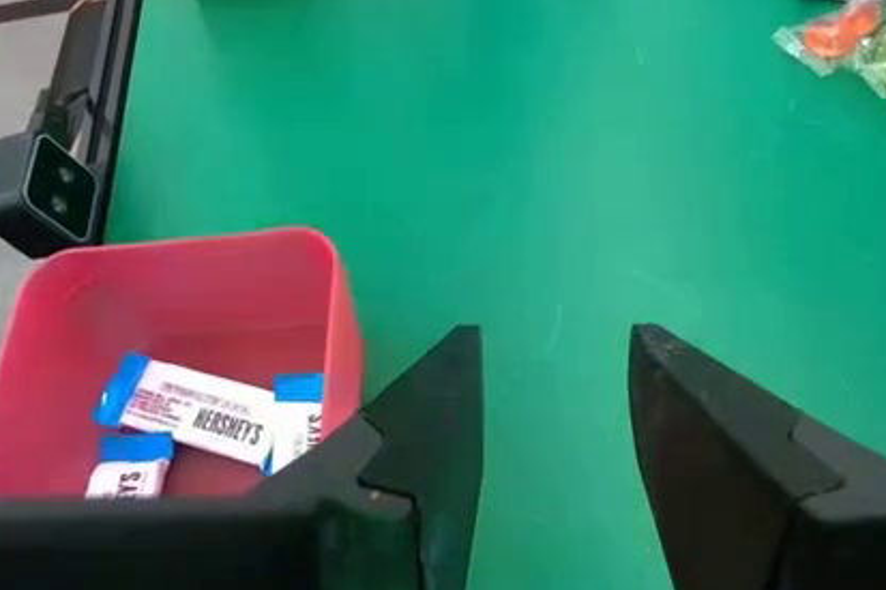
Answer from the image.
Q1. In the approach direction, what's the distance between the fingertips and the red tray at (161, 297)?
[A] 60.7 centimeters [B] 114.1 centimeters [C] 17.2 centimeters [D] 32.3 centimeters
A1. C

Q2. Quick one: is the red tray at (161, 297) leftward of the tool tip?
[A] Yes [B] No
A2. A

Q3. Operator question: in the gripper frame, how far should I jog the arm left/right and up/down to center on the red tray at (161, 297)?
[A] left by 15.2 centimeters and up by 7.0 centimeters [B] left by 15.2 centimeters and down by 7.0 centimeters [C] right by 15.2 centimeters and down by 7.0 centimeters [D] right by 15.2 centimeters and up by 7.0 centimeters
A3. B

